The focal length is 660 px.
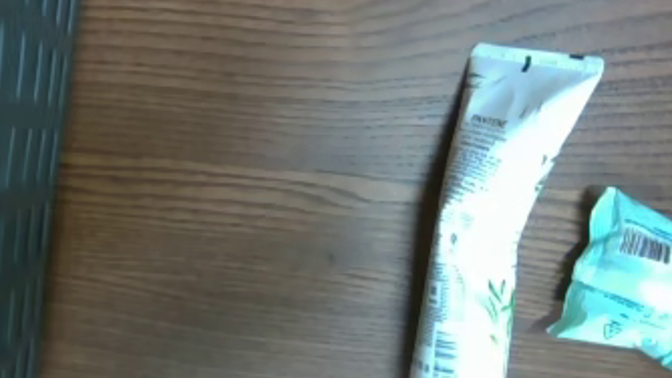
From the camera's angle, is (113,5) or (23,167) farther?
(113,5)

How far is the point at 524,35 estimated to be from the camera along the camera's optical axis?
371mm

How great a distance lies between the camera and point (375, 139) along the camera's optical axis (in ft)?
1.215

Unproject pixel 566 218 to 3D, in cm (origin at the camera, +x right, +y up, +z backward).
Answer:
(12.7, -1.7, -37.8)

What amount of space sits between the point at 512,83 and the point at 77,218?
9.63 inches

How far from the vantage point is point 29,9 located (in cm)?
26.6

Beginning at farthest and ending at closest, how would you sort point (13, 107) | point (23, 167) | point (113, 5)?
1. point (113, 5)
2. point (23, 167)
3. point (13, 107)

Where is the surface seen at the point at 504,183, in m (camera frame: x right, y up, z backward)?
(0.079, 0.002, -0.325)

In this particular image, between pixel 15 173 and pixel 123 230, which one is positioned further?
pixel 123 230

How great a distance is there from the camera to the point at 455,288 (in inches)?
12.95

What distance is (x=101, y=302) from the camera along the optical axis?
367mm

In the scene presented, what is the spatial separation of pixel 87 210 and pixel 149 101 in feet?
0.236

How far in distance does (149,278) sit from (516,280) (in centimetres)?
20.9

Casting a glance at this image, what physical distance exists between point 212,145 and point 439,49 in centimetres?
13.5

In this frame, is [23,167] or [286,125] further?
[286,125]

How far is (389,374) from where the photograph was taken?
377 millimetres

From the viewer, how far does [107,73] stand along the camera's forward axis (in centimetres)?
36.1

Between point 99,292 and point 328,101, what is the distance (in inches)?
6.75

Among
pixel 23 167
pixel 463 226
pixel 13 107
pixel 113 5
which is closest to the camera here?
pixel 13 107

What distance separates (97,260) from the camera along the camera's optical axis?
0.366 metres

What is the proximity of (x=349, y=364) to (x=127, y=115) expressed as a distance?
0.625ft

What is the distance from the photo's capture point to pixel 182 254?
1.207 feet

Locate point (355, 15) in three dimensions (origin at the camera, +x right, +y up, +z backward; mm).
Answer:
(9, 93, -367)
